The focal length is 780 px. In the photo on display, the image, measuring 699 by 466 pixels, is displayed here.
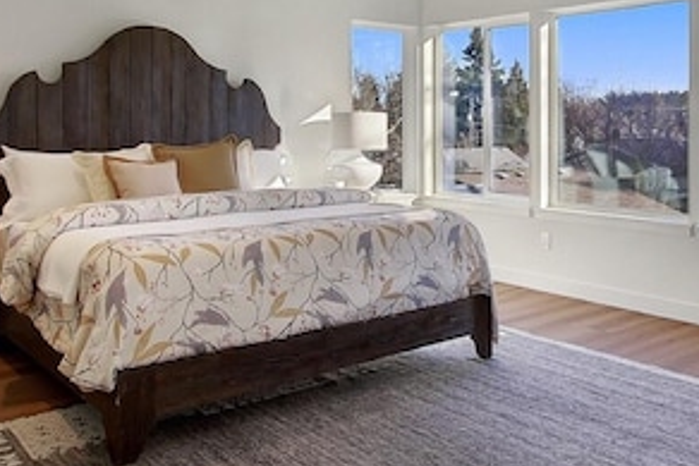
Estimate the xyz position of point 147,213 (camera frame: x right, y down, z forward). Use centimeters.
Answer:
(-90, -10, 361)

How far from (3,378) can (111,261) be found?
1330 millimetres

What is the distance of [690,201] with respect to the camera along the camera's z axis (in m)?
4.47

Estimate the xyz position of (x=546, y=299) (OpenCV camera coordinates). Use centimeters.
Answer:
(130, 42, 512)

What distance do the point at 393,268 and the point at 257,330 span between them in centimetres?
70

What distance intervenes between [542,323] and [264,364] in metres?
2.02

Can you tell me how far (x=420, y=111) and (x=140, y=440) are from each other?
3.99 meters

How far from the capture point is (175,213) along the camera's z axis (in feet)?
12.1

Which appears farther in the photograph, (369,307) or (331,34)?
(331,34)

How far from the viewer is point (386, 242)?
3.47 metres

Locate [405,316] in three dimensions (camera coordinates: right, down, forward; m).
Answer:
(0.26, 0.37, 3.59)

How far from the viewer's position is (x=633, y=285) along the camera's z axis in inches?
189

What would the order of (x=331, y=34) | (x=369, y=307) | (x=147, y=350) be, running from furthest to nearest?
1. (x=331, y=34)
2. (x=369, y=307)
3. (x=147, y=350)

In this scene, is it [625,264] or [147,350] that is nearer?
[147,350]

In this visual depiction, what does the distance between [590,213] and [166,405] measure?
10.4ft

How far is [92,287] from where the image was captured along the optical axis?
2900 millimetres

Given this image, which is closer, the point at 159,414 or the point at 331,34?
the point at 159,414

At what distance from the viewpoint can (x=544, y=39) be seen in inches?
207

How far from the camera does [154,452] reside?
295 cm

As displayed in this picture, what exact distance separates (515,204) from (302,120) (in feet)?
5.40

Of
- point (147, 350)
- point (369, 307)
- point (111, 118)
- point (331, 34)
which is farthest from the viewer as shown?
point (331, 34)

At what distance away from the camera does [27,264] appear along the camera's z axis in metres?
3.46

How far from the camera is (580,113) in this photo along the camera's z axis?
206 inches
